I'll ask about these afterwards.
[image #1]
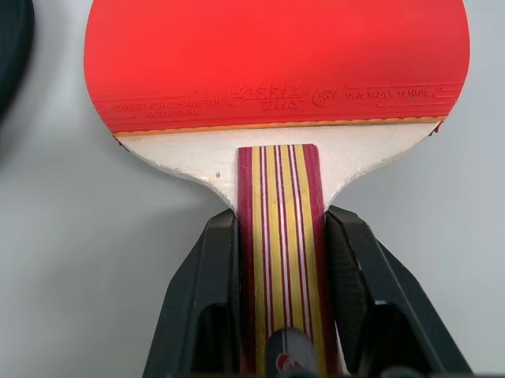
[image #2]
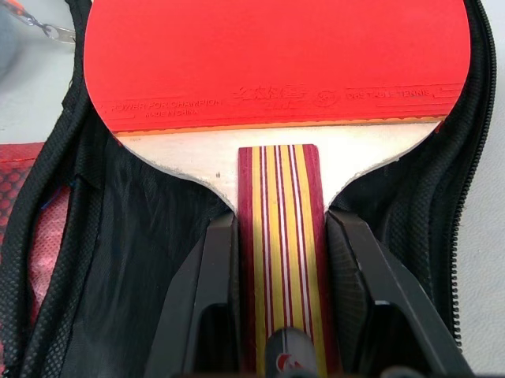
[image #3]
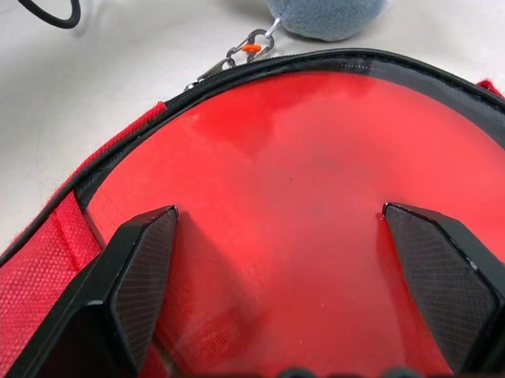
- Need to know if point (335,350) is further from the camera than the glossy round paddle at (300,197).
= no
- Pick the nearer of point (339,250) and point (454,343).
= point (454,343)
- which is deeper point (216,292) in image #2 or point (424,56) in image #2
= point (424,56) in image #2
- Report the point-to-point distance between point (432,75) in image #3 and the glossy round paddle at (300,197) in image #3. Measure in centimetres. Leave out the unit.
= 7.8
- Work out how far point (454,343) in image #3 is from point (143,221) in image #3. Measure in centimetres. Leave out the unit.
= 7.8
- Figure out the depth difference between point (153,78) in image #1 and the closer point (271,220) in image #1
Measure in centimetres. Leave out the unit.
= 2.3
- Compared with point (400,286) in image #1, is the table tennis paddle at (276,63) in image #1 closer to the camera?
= no
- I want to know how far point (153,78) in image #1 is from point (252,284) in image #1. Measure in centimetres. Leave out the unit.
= 7.6
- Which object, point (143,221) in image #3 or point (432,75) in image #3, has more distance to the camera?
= point (432,75) in image #3
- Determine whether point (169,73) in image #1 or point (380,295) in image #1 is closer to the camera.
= point (380,295) in image #1
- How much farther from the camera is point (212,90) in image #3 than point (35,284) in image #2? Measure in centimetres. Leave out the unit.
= 2.1
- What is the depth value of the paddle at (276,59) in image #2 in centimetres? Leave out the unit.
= 11.3
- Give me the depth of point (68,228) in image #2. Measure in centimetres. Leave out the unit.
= 11.3
